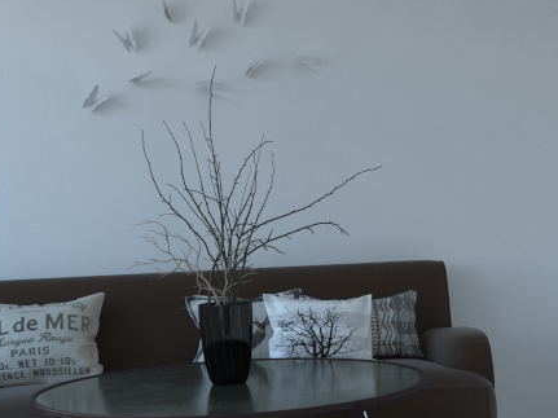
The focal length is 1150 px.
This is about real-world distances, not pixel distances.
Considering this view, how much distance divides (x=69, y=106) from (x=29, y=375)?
1208mm

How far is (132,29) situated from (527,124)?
1.84 meters

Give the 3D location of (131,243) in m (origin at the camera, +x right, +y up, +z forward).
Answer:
(-0.64, -0.16, 5.09)

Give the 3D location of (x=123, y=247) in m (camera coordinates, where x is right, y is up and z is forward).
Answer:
(-0.67, -0.17, 5.08)

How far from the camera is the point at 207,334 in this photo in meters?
3.79

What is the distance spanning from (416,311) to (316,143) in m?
0.89

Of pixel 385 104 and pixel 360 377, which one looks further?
pixel 385 104

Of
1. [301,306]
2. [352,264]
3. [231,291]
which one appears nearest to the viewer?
[231,291]

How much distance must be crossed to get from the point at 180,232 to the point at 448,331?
1.27 m

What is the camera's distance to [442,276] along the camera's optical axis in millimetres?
5053

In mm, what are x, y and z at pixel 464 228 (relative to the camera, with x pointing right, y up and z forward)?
(862, -88, 5309)

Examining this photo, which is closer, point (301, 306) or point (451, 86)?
point (301, 306)

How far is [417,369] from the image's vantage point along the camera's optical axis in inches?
155

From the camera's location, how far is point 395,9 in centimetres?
528

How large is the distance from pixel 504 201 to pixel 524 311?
0.53 m

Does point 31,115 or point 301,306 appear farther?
point 31,115

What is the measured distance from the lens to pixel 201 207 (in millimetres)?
5134

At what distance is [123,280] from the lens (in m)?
4.86

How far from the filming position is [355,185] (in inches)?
206

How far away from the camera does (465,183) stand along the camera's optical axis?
5.31 meters

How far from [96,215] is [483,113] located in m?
1.81

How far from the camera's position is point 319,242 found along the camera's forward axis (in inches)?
205

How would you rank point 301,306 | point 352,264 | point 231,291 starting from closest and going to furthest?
1. point 231,291
2. point 301,306
3. point 352,264
